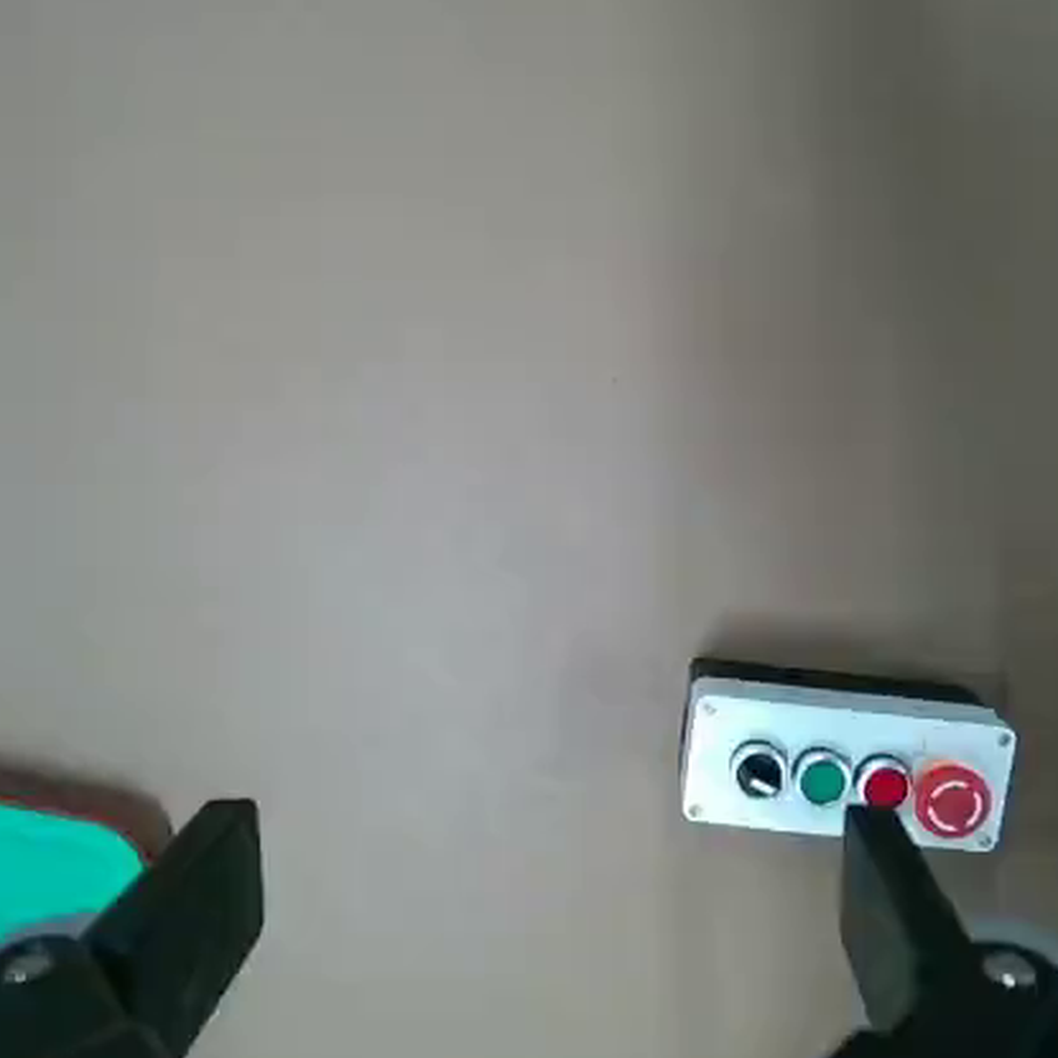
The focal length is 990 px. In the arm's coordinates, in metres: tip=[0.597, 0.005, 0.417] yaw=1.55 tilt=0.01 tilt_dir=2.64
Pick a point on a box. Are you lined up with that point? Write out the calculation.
Box: pixel (850, 766)
Going straight down, the gripper lands at: (604, 503)
Error right in the image ≈ 0.130 m
Error up in the image ≈ -0.133 m
Image right, in the arm's axes = (cos(yaw), sin(yaw)) = (cos(1.55), sin(1.55)) = (0.021, 1.000)
Image up, in the arm's axes = (-sin(yaw), cos(yaw)) = (-1.000, 0.021)
Move = error right × image right + error up × image up = 0.130 × (0.021, 1.000) + (-0.133) × (-1.000, 0.021) = (0.136, 0.127) m
Goal = tip + move = (0.597, 0.005) + (0.136, 0.127) = (0.733, 0.132) m
Distance to move = √(0.136² + 0.127²) = 0.186 m
Lined up (within 0.02 m)? 0.186 ≥ 0.02, so no
